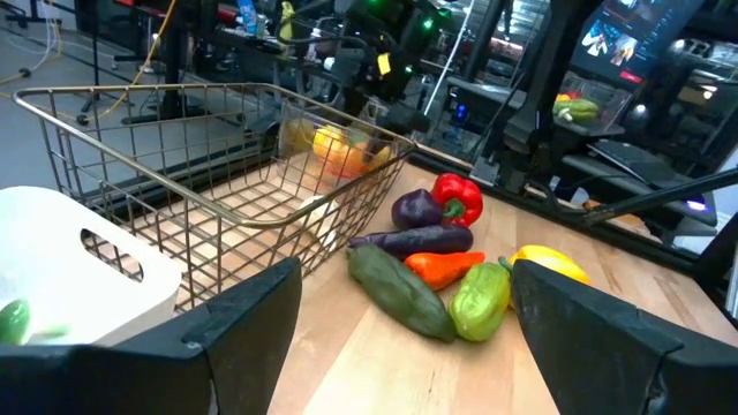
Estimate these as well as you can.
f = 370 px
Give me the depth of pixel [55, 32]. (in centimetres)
roughly 350.2 cm

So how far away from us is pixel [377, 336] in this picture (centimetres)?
roughly 31.6 cm

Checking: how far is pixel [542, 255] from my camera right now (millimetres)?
roughly 396 mm

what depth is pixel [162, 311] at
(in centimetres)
roughly 17.9 cm

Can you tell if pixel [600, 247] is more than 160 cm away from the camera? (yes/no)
no

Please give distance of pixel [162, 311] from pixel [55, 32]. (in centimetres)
roughly 473.7 cm

